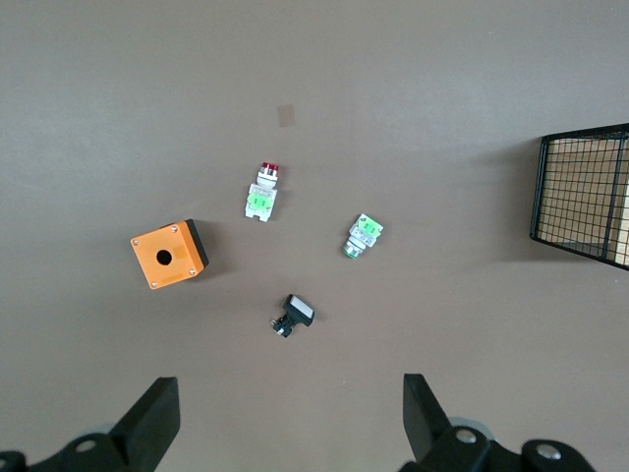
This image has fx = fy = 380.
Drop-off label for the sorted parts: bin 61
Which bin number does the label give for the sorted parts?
Bin 61
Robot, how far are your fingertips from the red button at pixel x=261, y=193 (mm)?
409 mm
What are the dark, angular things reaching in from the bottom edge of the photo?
Gripper fingers
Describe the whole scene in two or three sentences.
Several small electrical-looking parts and an orange box with a round hole lie spread out on a plain grey-beige surface. A black wire basket with a tan lining sits at the right edge. Two dark gripper fingers reach in from the bottom of the view.
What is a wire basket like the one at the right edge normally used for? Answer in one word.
Storage
